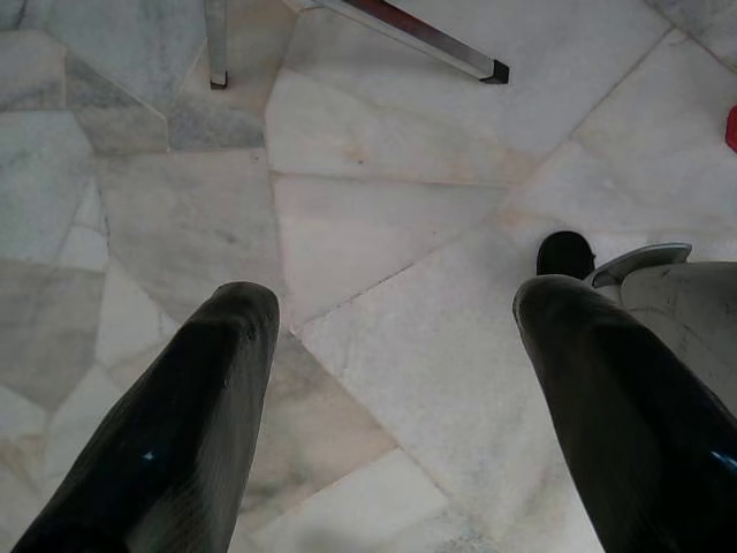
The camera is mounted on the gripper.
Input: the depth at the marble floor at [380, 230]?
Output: 65.5 centimetres.
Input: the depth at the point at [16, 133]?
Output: 78.5 centimetres.
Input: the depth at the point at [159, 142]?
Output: 72.1 centimetres.
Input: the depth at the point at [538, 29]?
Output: 59.2 centimetres.
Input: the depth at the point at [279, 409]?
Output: 71.6 centimetres.
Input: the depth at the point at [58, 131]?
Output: 76.5 centimetres.
